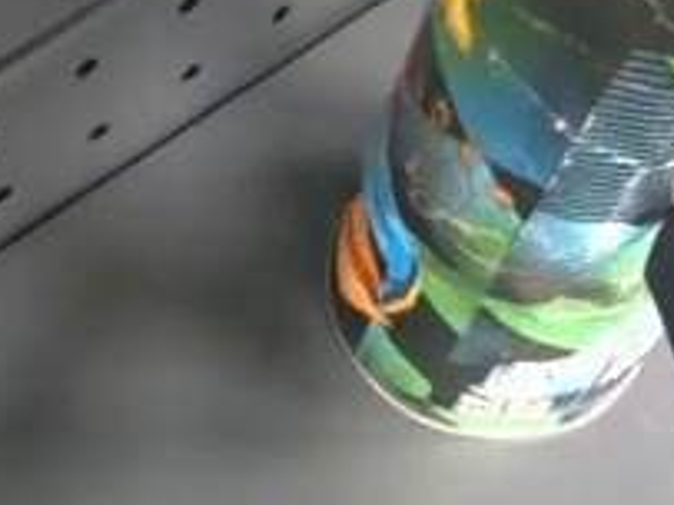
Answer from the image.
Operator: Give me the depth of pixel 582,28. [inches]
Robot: Approx. 5.2 inches
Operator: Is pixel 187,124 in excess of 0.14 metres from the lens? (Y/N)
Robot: Y
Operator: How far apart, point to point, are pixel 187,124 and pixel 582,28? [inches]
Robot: Approx. 5.4 inches
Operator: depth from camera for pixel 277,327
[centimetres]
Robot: Approx. 22.8 centimetres
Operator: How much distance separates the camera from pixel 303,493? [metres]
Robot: Approx. 0.213 metres
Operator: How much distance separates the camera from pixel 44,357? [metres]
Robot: Approx. 0.218 metres
